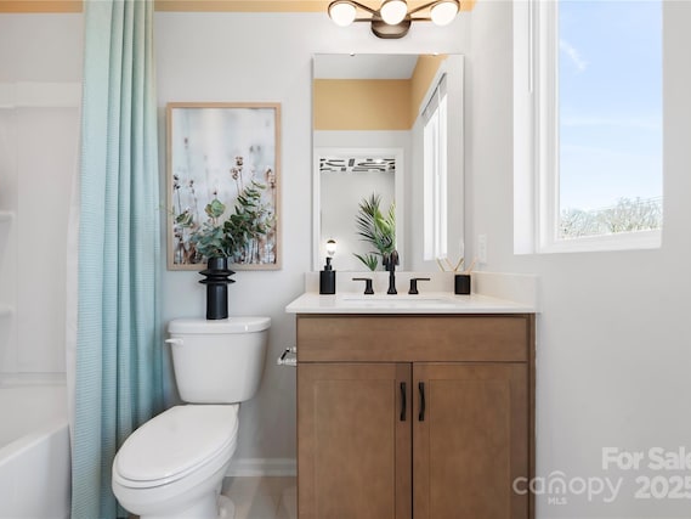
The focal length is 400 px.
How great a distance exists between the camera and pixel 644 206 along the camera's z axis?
997 mm

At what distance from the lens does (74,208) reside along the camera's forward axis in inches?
55.7

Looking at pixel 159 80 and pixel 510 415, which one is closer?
pixel 510 415

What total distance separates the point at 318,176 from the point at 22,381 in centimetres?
177

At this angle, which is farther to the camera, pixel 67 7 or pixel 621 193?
pixel 67 7

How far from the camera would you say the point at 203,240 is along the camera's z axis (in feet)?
6.22

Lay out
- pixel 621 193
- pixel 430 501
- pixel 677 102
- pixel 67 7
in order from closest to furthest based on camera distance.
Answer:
pixel 677 102 → pixel 621 193 → pixel 430 501 → pixel 67 7

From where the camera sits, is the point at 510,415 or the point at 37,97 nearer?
the point at 510,415

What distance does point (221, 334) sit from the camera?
5.64ft

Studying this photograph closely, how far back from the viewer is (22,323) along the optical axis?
76.9 inches

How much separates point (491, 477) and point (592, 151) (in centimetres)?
107

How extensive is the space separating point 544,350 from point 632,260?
0.47 metres

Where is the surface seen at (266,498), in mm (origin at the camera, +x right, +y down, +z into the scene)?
(-352, 1063, 1765)

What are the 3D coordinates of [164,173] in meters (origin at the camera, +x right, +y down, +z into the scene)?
(-0.90, -0.43, 1.96)

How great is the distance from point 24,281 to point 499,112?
7.72 feet

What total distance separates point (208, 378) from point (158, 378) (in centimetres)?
31

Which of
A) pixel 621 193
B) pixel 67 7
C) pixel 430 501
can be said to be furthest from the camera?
pixel 67 7

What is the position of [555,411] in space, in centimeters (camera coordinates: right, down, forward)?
(66, 48, 126)

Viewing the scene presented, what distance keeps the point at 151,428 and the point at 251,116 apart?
1451 mm

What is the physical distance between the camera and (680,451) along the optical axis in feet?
2.79

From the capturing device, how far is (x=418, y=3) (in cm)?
202

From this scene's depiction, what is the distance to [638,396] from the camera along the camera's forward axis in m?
0.96

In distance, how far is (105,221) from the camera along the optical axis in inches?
59.9
